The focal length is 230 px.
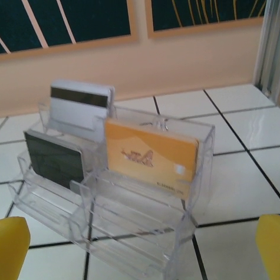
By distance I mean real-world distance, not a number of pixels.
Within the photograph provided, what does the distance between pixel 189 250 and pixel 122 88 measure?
361 mm

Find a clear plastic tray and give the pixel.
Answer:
(126, 235)

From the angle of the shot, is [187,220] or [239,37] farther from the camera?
[239,37]

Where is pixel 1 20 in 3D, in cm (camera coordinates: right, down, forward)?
(-24.6, -21.3, 40.9)

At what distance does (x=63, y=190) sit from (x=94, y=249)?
0.085 meters

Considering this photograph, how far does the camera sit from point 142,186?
21.5 centimetres

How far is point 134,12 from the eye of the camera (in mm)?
419

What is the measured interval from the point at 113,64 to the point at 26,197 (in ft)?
0.982

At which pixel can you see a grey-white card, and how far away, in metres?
[79, 105], 0.251 metres

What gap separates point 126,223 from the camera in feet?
0.765

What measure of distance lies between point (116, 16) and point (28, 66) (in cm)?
19.7

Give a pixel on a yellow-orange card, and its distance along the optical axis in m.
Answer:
(152, 154), 0.199 m

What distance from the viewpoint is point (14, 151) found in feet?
1.199

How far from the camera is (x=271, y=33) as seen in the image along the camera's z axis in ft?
1.442

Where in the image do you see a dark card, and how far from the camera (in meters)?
(55, 157), 0.238 meters

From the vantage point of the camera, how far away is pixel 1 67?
450mm

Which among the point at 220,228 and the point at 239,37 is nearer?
the point at 220,228

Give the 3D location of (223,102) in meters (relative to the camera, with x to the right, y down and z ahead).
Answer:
(0.149, -0.067, 0.417)

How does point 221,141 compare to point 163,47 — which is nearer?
point 221,141

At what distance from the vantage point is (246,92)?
438 mm

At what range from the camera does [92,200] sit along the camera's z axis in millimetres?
253
